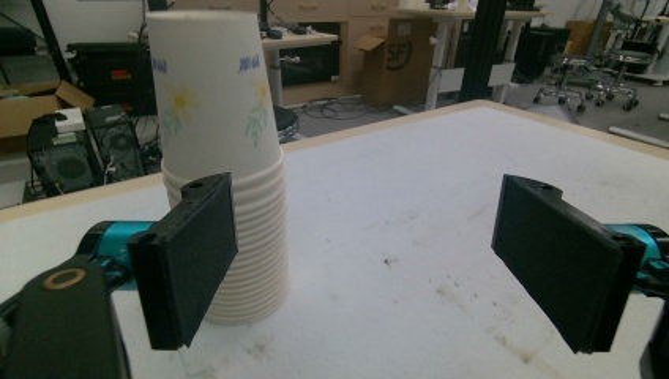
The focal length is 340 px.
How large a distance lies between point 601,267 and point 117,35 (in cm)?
311.0

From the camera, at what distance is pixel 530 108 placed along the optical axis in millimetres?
1947

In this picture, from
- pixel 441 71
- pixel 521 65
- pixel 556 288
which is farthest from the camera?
pixel 521 65

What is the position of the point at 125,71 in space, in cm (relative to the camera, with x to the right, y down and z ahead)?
(-143.0, -80.2, 232.4)

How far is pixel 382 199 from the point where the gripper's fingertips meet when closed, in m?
0.273

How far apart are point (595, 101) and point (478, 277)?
363.4 cm

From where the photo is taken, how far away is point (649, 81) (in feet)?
11.465

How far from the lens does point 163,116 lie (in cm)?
17.5

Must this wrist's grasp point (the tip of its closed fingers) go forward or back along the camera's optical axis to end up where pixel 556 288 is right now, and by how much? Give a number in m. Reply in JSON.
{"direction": "back", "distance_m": 0.034}

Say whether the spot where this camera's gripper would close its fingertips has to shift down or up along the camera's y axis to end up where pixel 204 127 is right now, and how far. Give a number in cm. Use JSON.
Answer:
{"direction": "up", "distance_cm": 3.8}

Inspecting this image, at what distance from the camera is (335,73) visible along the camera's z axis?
298.7cm

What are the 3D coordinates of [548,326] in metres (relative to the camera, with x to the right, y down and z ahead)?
(0.152, 0.097, 0.242)

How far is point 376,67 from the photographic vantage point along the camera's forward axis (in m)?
2.661

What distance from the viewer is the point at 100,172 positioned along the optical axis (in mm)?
1346

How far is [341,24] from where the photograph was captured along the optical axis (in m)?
2.740

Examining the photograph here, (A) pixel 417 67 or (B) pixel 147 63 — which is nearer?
(B) pixel 147 63

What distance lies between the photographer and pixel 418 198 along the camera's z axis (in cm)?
38.7

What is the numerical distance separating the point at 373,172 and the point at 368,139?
0.111 meters

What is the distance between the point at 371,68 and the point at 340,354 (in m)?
2.732

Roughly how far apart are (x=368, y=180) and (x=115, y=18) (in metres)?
2.838

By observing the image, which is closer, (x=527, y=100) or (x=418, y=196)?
(x=418, y=196)

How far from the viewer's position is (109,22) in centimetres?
241.5

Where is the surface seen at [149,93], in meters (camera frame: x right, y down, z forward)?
(-1.333, -0.684, 2.447)

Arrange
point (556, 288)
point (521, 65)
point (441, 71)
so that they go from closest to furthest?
point (556, 288) → point (441, 71) → point (521, 65)

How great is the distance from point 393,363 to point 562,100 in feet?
11.318

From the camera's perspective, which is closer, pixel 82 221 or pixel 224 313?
pixel 224 313

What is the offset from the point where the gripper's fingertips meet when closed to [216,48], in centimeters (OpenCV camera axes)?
(-6.4, -7.3, 4.5)
